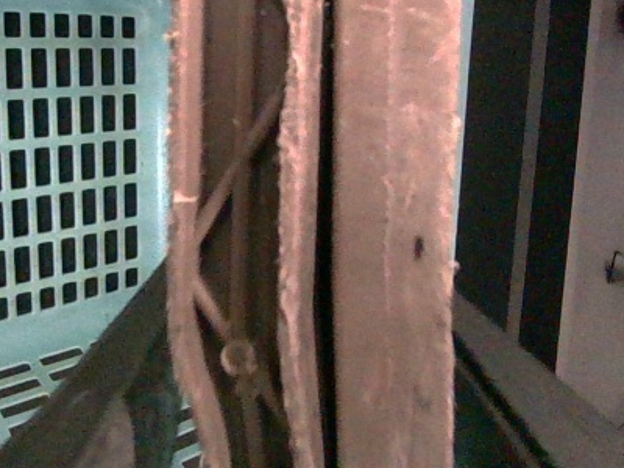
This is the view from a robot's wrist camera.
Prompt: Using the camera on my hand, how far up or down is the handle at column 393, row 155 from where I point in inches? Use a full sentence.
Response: The up/down offset of the handle at column 393, row 155 from the tool axis, in the gripper frame, is 1.2 inches up.

